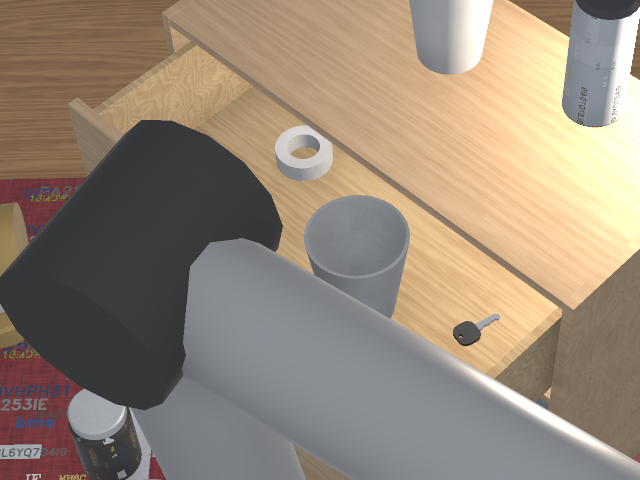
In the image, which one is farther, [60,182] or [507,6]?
[60,182]

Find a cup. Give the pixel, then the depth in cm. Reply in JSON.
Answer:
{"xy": [359, 248], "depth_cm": 130.3}

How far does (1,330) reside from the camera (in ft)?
5.381

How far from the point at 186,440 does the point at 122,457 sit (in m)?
0.717

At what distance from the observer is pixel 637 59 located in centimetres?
306.7

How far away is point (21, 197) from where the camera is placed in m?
1.804

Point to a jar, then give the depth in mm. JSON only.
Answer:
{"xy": [104, 437], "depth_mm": 1476}

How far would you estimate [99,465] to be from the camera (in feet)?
4.966

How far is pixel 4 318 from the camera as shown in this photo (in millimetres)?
1649

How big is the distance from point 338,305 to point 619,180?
0.540 meters

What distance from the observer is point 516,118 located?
1.256 m

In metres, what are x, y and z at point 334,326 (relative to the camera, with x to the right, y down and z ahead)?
(0.007, 0.043, 0.719)

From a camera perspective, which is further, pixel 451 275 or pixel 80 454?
pixel 80 454

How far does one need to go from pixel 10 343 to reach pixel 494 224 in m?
0.698

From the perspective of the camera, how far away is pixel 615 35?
1.155m

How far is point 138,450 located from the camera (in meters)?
1.545

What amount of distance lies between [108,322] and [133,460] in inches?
33.83

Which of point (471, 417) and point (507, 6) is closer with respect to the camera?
point (471, 417)

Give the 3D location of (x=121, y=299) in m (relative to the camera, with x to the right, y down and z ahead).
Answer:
(-0.096, 0.029, 0.701)
